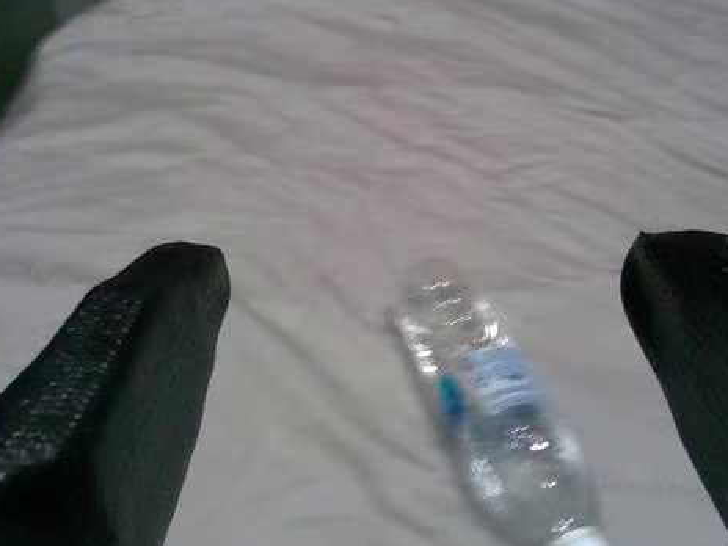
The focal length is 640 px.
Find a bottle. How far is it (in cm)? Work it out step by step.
Pixel: (499, 441)
Endpoints: (452, 459), (546, 403)
Span in the image = sqrt((546 - 452)**2 + (459 - 403)**2) = 109 px
Physical span ~ 6.2 cm
Depth = focal length * physical span / span in the image = 640 * 6.2 / 109 = 36.4 cm
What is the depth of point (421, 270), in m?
0.474
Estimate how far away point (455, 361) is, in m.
0.388
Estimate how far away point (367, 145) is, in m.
0.604
